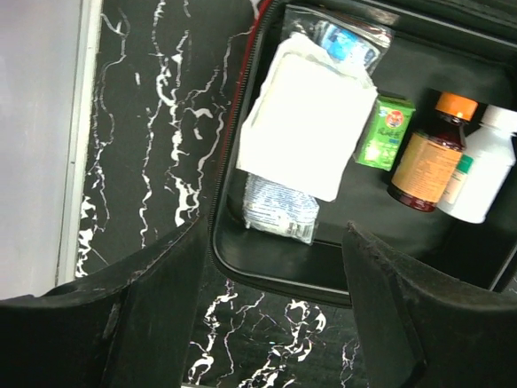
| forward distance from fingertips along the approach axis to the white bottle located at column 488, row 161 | 11.6 centimetres |
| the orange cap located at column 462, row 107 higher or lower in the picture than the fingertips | Higher |
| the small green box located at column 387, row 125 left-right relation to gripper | Right |
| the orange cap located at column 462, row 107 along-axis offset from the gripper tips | 14.1 centimetres |
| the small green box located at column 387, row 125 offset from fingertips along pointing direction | 14.0 centimetres |
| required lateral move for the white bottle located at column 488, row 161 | Right |
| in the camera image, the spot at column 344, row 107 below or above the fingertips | Above |
